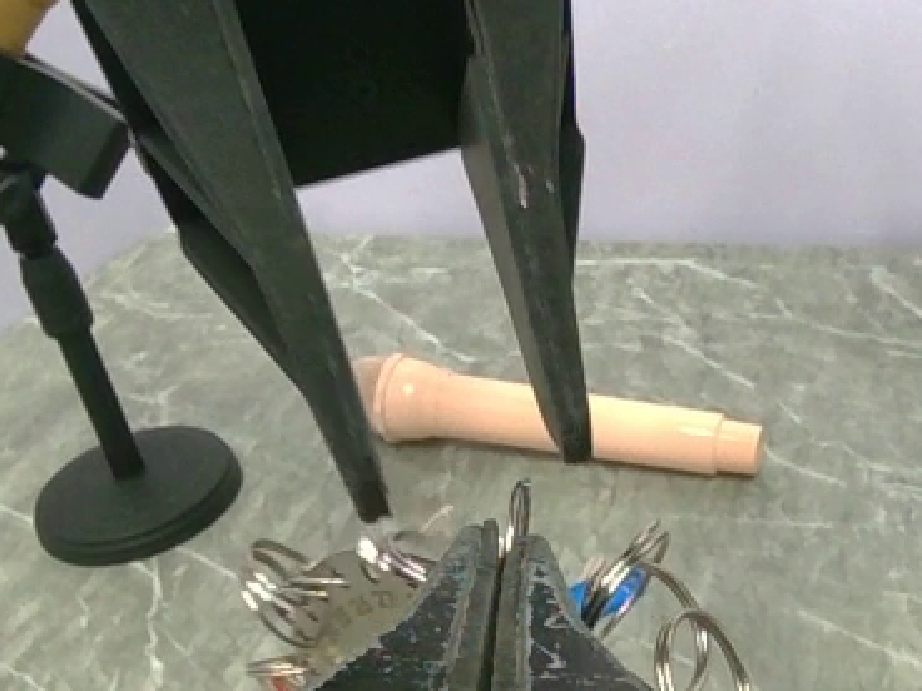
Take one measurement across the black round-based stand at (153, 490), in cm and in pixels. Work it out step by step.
Real span: about 10.7 cm
Opposite edges: (39, 533), (236, 460)
Span in the image = sqrt((236 - 39)^2 + (533 - 460)^2) = 210 px
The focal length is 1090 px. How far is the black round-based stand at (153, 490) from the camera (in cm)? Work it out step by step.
Distance = focal length * real span / span in the image = 1090 * 10.7 / 210 = 55.5 cm
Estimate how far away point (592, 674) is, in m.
0.094
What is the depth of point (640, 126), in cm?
79.6
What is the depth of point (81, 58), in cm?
83.9
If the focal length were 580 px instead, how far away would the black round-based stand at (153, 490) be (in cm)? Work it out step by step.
Distance = focal length * real span / span in the image = 580 * 10.7 / 210 = 29.6 cm
